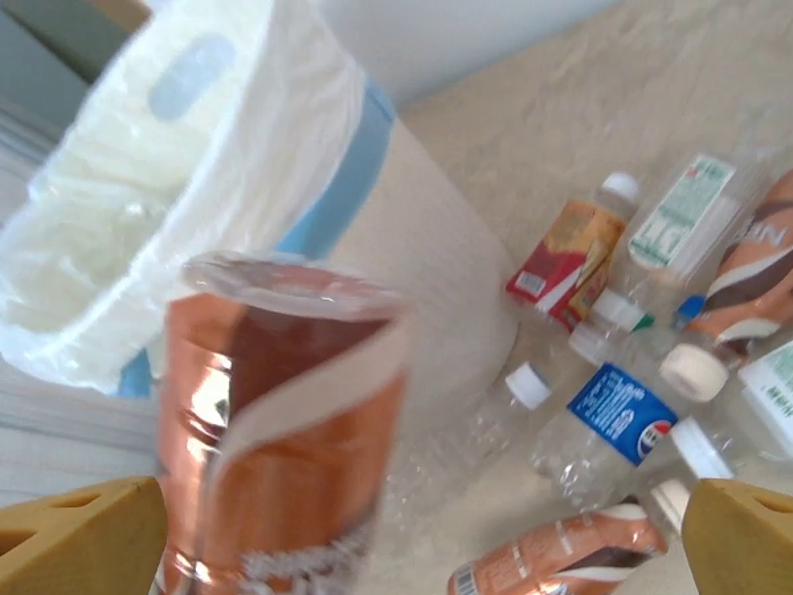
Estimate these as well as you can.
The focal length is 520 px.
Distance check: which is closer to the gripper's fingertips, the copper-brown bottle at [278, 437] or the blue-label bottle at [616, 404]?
The copper-brown bottle.
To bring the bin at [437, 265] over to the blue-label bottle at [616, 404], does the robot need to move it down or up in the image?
Down.
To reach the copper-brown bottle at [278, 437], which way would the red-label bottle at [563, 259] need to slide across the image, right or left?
Left.
